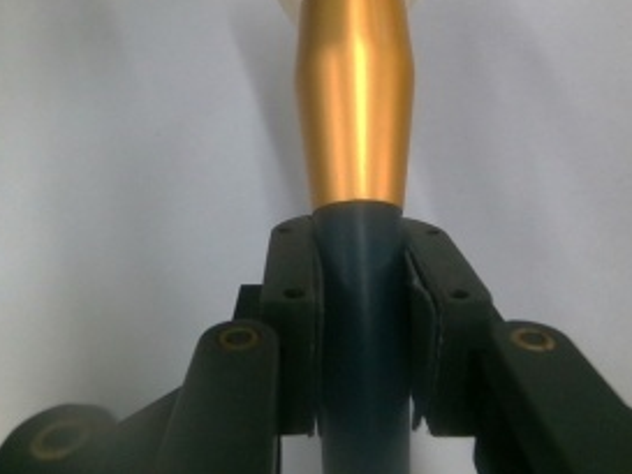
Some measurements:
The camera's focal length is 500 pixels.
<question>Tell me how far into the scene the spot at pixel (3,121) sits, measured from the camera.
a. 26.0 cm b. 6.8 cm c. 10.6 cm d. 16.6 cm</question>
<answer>d. 16.6 cm</answer>
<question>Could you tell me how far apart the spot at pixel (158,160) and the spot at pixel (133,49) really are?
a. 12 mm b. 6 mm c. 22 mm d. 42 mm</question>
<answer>d. 42 mm</answer>
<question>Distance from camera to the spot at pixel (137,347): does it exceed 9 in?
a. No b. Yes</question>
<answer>a. No</answer>
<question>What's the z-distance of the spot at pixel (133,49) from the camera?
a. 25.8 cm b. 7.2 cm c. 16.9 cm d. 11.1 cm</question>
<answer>c. 16.9 cm</answer>
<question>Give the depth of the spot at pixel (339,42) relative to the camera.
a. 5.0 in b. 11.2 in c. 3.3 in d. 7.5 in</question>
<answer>c. 3.3 in</answer>
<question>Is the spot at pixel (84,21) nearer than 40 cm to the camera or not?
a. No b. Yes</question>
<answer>b. Yes</answer>
